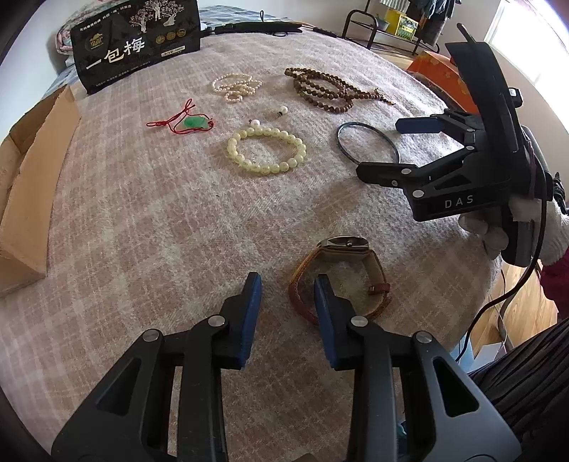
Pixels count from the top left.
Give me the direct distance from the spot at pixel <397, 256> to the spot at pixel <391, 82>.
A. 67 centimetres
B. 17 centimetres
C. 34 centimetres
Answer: C
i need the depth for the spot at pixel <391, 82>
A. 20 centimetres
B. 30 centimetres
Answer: B
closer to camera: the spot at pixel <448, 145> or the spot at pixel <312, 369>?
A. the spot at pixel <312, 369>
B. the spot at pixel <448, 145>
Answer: A
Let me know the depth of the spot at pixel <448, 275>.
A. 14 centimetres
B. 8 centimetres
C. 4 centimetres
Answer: A
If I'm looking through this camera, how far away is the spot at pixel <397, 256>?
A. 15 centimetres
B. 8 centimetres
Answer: A
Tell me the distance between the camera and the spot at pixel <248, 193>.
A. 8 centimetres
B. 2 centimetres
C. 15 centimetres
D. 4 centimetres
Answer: C
